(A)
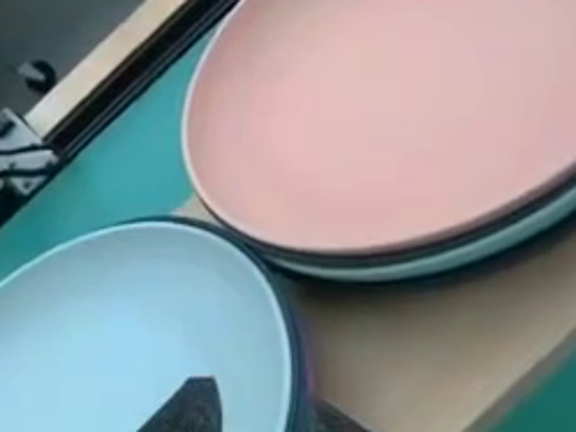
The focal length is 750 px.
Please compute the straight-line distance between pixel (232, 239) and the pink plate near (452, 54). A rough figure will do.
roughly 113 mm

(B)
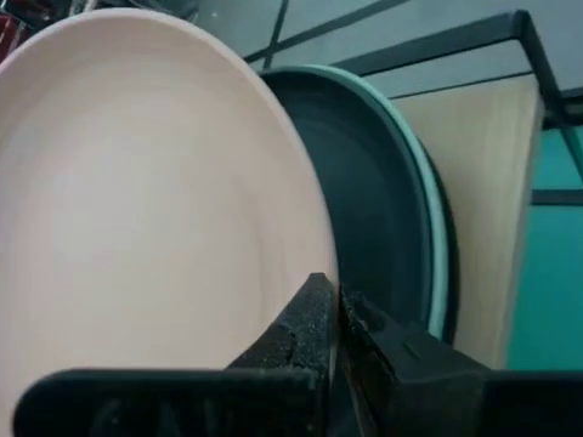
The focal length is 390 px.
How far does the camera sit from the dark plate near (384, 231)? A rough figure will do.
Its depth is about 129 mm.

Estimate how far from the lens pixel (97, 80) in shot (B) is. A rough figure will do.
It's about 147 mm away.

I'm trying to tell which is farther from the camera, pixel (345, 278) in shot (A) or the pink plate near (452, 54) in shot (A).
I'd go with the pink plate near (452, 54) in shot (A).

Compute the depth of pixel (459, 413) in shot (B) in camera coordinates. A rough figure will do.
Pixel (459, 413) in shot (B) sits about 41 mm away.

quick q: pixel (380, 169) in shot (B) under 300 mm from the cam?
yes

